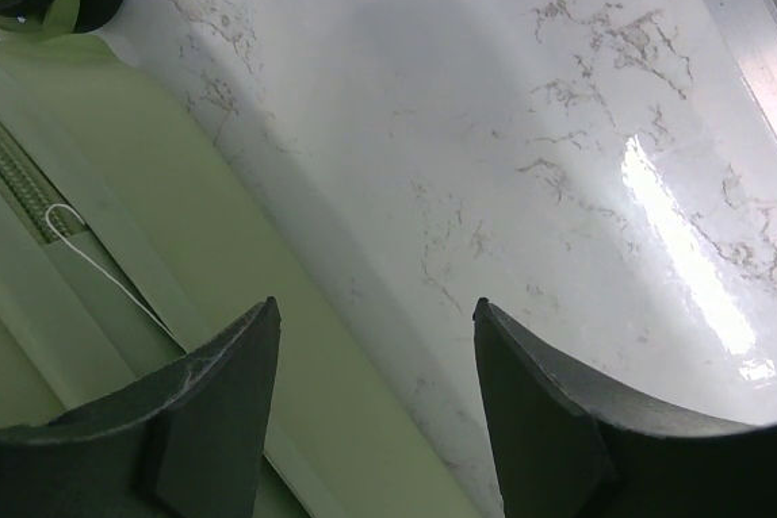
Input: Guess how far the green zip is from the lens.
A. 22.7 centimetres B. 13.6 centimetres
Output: B. 13.6 centimetres
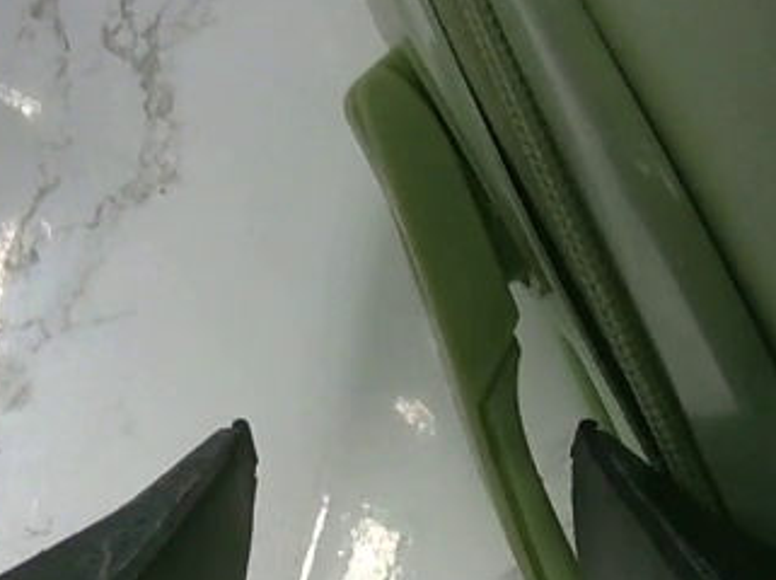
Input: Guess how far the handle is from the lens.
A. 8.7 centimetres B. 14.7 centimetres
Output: B. 14.7 centimetres
